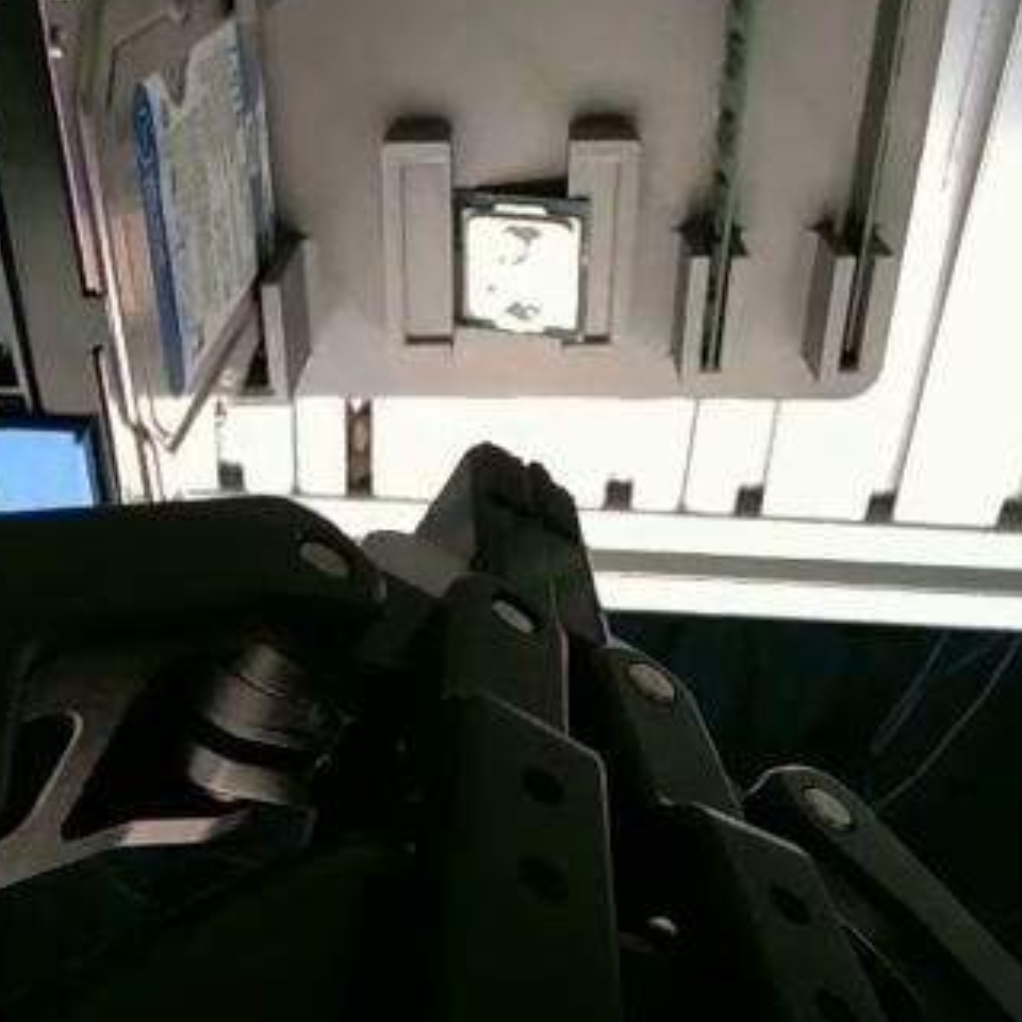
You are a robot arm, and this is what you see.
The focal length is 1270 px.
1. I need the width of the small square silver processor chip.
32 mm
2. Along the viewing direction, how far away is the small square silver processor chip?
331 mm
